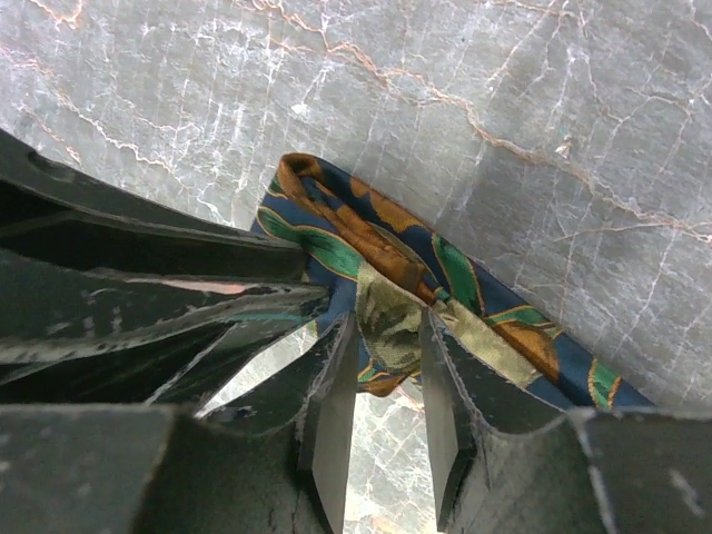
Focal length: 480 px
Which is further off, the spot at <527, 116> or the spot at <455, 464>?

the spot at <527, 116>

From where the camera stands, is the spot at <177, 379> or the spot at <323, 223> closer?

the spot at <177, 379>

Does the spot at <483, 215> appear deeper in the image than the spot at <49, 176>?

yes

